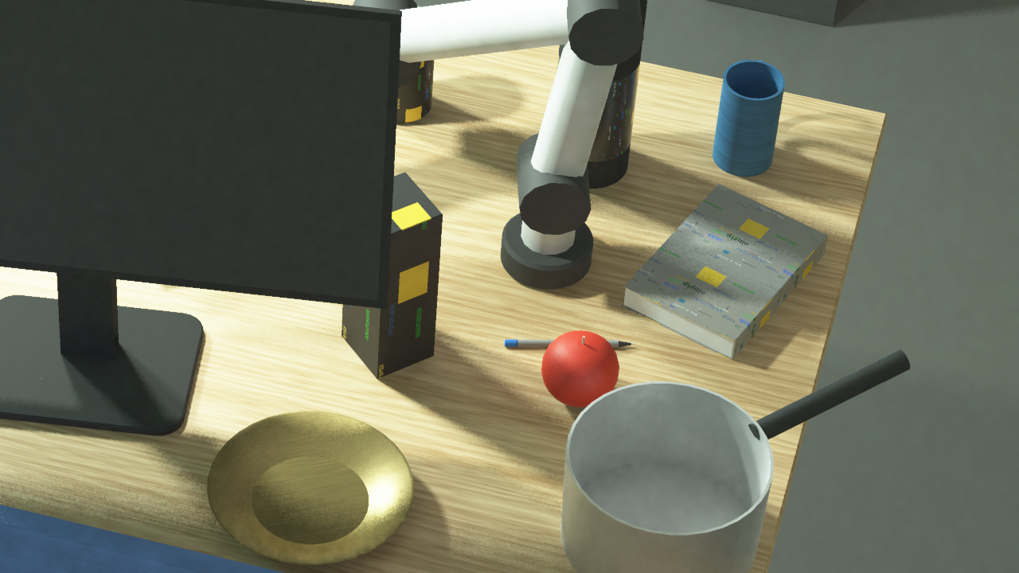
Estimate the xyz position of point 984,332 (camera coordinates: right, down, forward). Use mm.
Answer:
(693, 67, 4668)

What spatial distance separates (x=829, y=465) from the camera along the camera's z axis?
14.632 ft

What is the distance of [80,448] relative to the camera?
318.0 cm

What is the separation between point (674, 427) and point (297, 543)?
0.392 m

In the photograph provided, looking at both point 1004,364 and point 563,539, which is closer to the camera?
point 563,539

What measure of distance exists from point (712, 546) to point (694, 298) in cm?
40.1

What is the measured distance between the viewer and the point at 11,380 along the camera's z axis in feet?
10.584

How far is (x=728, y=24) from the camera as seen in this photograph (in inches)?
202.20

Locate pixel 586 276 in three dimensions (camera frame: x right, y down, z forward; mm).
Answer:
(82, -11, 3400)

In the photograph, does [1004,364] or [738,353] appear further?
[1004,364]

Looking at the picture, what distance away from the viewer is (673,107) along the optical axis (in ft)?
11.828

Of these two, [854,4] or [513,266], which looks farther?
[854,4]

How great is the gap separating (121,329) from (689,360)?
0.588m

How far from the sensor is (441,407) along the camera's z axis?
10.665 feet

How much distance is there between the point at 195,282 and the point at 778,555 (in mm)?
1408

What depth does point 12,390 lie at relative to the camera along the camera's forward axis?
3.217m

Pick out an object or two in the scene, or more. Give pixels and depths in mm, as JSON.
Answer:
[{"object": "pot", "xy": [680, 474], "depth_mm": 3199}, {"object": "mug", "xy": [748, 118], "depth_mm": 3469}]

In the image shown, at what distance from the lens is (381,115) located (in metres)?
2.979
